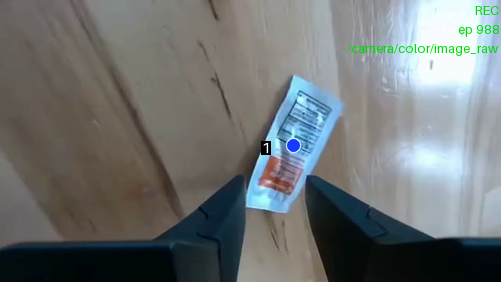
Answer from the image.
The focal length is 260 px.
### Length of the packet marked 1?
6.5 centimeters.

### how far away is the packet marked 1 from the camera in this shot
12.2 centimeters.

